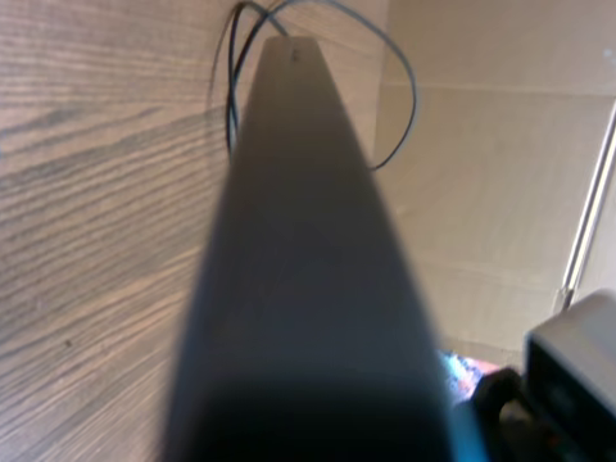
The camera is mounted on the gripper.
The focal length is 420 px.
Question: I wonder if the point at 601,214 is further away from the camera than the point at 53,213.
A. Yes B. No
Answer: A.

Question: Which object has the greater depth, the point at 579,131 or the point at 39,421?
A. the point at 579,131 B. the point at 39,421
Answer: A.

Question: Camera distance of the point at 139,388?
A. 7.0 cm B. 15.0 cm C. 32.2 cm D. 3.3 cm
Answer: C.

